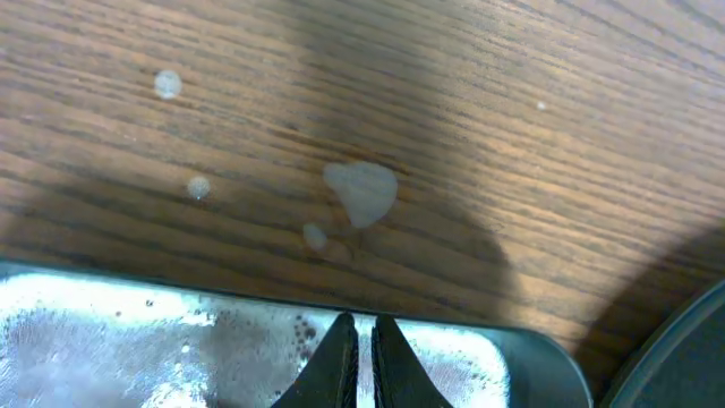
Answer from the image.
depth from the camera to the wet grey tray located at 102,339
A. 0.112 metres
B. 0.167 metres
A.
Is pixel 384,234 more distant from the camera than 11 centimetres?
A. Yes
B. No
A.
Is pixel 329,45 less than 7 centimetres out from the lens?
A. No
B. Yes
A.
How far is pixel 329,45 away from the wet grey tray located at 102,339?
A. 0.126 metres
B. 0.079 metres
A.
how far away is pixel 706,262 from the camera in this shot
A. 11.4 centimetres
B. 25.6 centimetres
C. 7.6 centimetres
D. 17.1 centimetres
D.
